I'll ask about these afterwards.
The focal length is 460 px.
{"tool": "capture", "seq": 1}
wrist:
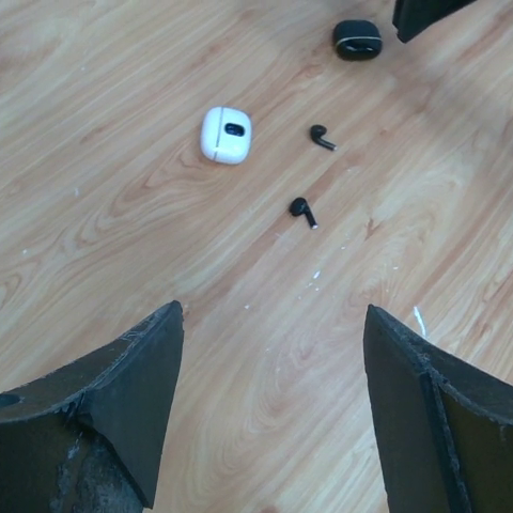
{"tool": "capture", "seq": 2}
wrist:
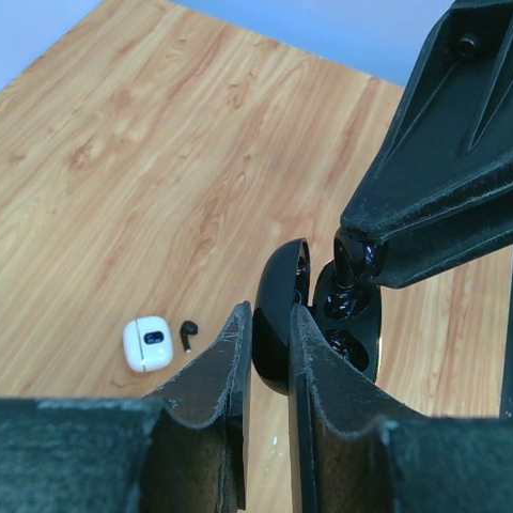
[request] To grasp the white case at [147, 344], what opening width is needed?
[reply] 4.4 cm wide.
